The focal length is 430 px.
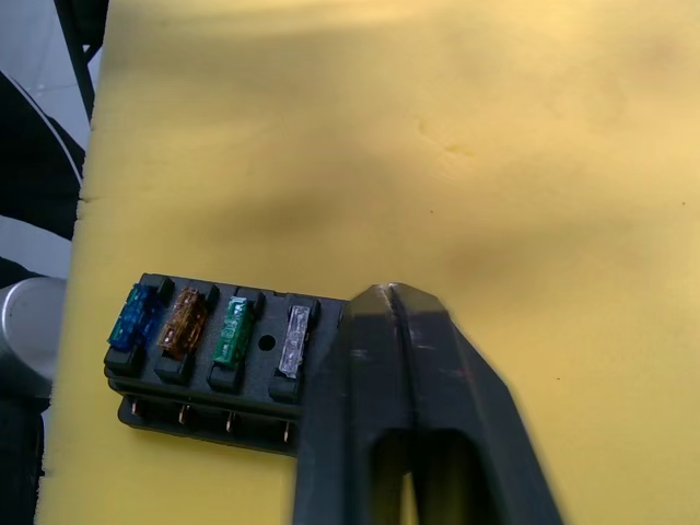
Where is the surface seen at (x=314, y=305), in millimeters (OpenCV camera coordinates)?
(-10, 13, 125)

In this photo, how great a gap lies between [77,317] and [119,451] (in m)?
0.05

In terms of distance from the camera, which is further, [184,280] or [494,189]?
[494,189]

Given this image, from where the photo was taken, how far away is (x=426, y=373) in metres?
0.06

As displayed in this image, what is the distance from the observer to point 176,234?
169mm

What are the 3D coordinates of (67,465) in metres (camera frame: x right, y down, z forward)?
(-0.086, 0.063, 0.129)

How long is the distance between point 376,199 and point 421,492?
0.13 metres

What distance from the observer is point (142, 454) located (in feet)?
0.43

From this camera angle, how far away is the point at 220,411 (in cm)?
12.3

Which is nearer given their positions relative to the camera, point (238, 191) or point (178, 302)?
point (178, 302)

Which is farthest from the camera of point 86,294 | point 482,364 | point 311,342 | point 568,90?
point 568,90

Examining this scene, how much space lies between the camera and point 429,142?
19.5 cm

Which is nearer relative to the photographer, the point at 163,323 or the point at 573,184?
the point at 163,323

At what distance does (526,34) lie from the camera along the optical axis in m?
0.24

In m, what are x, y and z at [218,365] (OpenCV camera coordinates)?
(-0.036, 0.029, 0.115)

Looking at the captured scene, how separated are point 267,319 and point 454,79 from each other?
163 millimetres

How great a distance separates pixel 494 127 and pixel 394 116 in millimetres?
48

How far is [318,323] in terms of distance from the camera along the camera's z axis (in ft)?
0.41

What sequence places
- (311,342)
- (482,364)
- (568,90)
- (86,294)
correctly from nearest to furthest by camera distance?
1. (482,364)
2. (311,342)
3. (86,294)
4. (568,90)

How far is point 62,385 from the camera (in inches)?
5.56

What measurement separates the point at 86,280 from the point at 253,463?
0.09 meters

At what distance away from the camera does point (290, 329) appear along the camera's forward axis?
4.64 inches

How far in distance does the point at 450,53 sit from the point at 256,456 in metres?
0.21
